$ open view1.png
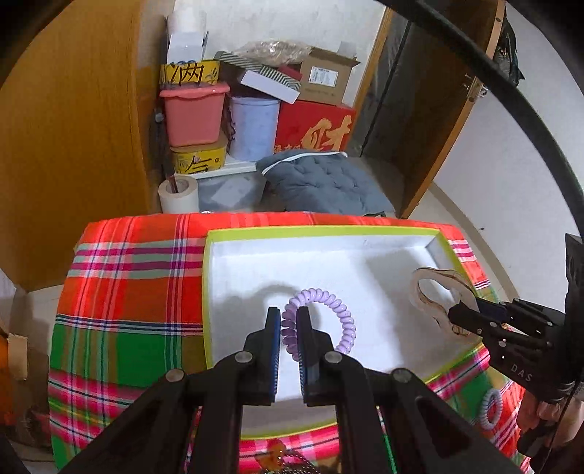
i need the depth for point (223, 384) 63 millimetres
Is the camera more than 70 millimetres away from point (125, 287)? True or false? true
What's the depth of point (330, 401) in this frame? 67 millimetres
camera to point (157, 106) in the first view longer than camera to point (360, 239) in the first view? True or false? true
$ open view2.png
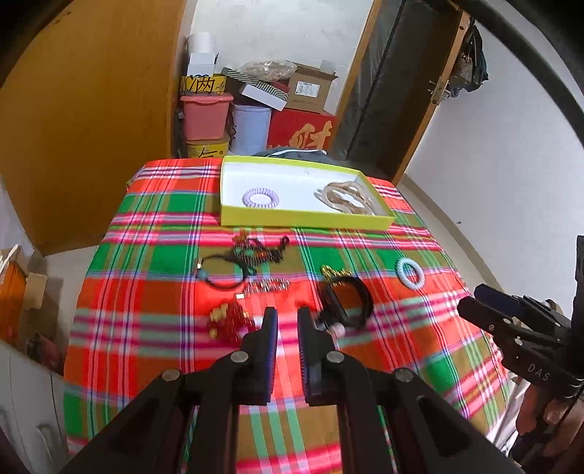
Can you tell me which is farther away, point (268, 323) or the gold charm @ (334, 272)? the gold charm @ (334, 272)
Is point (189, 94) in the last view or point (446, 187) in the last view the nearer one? point (189, 94) in the last view
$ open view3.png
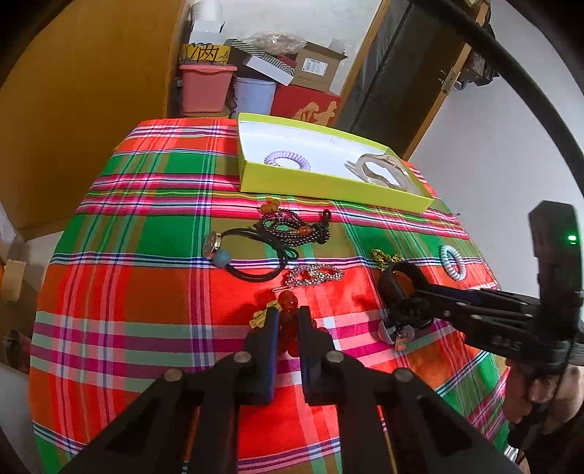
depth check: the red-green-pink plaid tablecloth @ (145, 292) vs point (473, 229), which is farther point (473, 229)
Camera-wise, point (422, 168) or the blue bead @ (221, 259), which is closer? the blue bead @ (221, 259)
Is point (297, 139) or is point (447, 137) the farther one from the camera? point (447, 137)
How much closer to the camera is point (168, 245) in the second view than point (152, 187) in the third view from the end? 280 millimetres
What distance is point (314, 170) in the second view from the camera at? 419 millimetres
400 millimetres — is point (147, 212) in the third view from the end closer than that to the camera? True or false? false
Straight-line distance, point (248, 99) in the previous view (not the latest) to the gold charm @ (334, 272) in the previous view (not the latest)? 945 millimetres
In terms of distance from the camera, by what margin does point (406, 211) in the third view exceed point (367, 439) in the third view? 253 millimetres
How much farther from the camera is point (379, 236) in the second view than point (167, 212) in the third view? 187 millimetres
